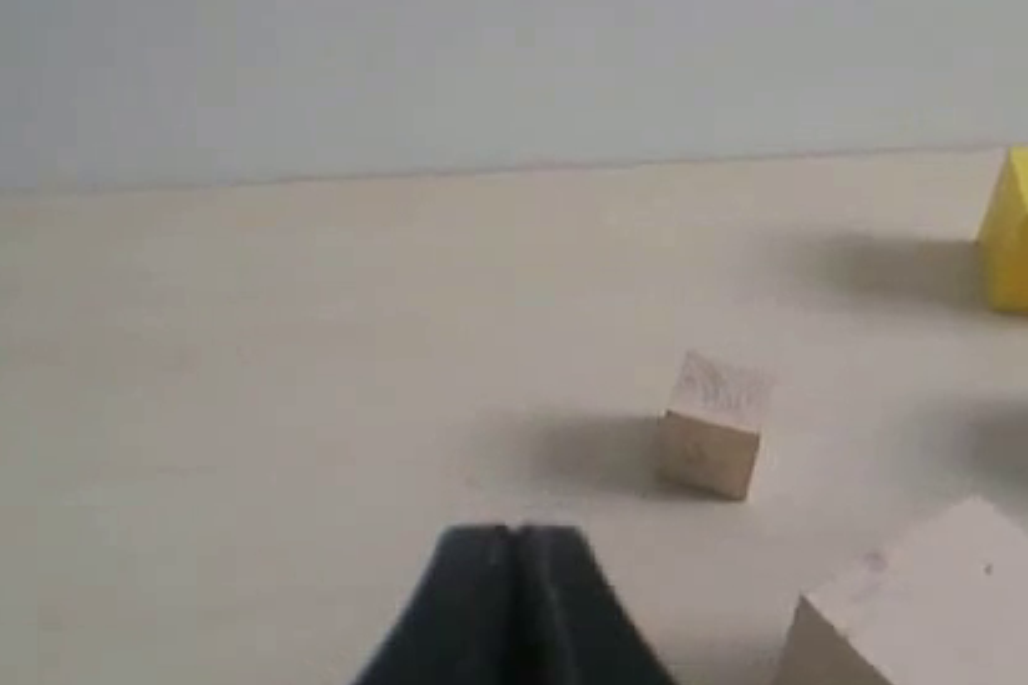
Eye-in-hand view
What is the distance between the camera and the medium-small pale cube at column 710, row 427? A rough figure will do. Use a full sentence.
Relative to the camera, the medium-small pale cube at column 710, row 427 sits at a depth of 49 cm.

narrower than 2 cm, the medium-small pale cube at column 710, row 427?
nope

